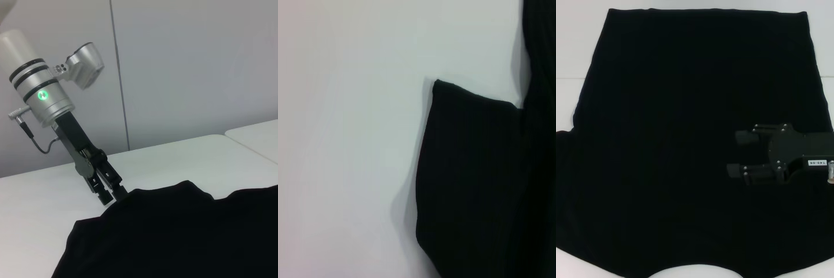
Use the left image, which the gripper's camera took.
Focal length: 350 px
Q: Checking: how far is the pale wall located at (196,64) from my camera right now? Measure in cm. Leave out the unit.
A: 81.4
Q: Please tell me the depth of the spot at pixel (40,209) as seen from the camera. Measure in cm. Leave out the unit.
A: 57.7
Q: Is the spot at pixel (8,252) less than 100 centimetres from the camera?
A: Yes.
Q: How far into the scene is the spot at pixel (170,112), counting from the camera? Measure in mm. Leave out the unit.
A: 842
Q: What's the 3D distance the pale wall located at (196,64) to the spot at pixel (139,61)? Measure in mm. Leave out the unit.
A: 135
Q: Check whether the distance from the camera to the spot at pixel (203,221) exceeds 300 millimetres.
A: Yes.
